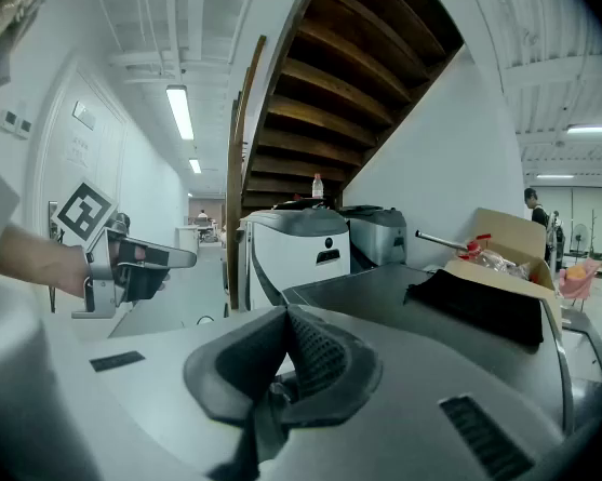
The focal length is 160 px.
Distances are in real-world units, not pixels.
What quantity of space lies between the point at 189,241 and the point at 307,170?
339.2 centimetres

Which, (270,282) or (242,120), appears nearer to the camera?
(270,282)

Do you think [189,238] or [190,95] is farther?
[189,238]

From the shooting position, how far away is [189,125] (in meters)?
1.570

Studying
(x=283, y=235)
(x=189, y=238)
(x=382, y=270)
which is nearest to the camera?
(x=382, y=270)

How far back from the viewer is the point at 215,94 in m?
1.380

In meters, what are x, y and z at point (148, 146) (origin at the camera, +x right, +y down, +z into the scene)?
(-2.281, -1.366, 1.625)

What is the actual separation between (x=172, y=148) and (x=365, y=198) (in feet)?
11.625

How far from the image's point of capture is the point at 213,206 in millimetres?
3848

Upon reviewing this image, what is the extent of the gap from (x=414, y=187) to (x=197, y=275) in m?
3.171

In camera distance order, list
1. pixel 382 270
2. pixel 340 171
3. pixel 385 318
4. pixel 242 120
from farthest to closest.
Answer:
1. pixel 340 171
2. pixel 242 120
3. pixel 382 270
4. pixel 385 318

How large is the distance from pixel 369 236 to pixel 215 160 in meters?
3.823

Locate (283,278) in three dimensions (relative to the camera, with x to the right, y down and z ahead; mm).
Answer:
(-76, 169, 717)

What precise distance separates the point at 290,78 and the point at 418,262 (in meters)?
1.659

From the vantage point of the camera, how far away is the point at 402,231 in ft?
3.841

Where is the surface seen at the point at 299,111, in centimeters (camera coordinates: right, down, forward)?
(0.2, -93.4, 98.4)

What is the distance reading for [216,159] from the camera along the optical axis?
3.305 m

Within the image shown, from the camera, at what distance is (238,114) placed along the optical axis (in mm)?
1208

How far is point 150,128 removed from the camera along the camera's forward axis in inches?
61.65

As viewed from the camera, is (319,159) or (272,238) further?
(319,159)

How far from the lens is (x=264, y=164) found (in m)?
1.344

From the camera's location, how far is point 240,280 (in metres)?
1.070

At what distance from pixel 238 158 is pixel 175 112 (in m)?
1.032
